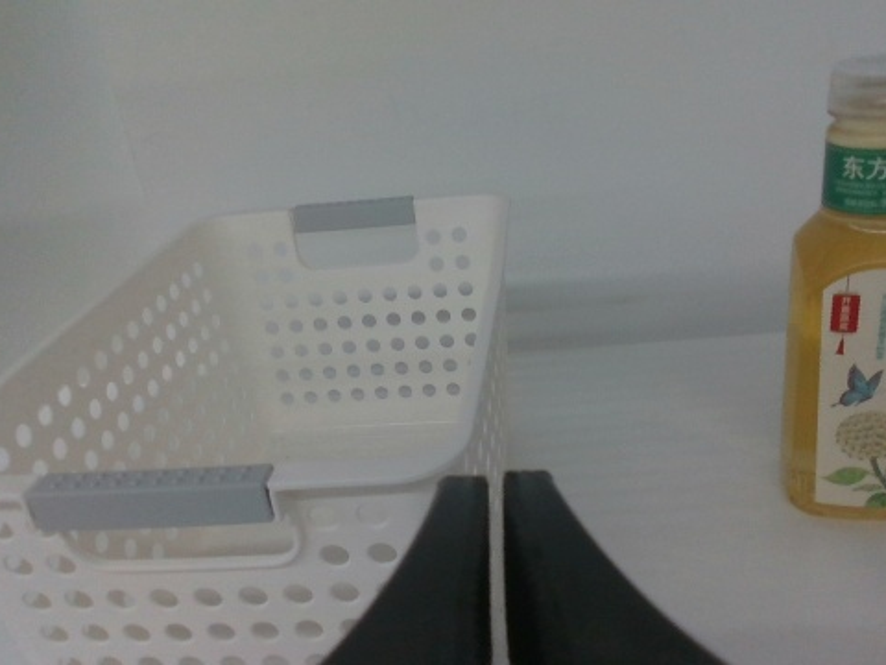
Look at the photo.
i need the depth for the juice bottle
Use centimetres.
33.9
how much further does the gripper need to advance to be level with the dustbin
Use centimetres.
34.2
Work out how far left or right the juice bottle is from the claw. Use centimetres. Count right as positive.
16.2
How far do I shift left or right to line up with the dustbin? Use centimetres. Positive means right.
-13.4
